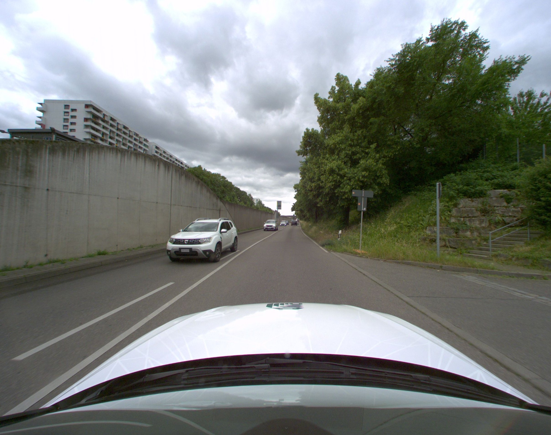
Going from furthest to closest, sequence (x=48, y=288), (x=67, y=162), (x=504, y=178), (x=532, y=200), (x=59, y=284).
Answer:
(x=504, y=178) → (x=532, y=200) → (x=67, y=162) → (x=59, y=284) → (x=48, y=288)

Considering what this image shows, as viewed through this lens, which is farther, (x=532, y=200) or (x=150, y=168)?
(x=150, y=168)

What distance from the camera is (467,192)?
11.3 metres

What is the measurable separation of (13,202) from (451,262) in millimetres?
12845

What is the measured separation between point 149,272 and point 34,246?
10.7 ft

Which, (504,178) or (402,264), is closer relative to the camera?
(402,264)

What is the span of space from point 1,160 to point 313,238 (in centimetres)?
1554

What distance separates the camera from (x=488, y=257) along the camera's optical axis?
27.3 ft

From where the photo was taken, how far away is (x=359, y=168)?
14223 mm

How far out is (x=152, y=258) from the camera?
9.01 m

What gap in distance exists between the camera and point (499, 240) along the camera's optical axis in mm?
9231

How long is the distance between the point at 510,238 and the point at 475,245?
118 cm

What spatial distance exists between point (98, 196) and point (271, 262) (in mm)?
6946

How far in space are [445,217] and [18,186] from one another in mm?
16002

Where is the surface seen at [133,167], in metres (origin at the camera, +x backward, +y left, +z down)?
(-10.32, 6.45, -2.24)

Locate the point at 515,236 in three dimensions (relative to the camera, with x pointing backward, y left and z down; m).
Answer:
(-9.16, -10.31, 0.80)

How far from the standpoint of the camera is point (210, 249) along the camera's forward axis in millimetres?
8337

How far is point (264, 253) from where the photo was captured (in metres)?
10.1

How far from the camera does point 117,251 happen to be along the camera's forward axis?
930cm

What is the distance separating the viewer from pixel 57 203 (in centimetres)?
710

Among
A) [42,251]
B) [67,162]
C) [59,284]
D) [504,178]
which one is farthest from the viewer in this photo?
[504,178]

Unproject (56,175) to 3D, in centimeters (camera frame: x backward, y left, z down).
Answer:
(-711, 680, -129)
